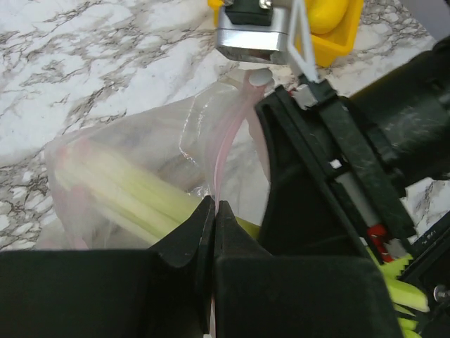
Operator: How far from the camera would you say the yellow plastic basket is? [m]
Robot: It's roughly 0.469 m from the lens.
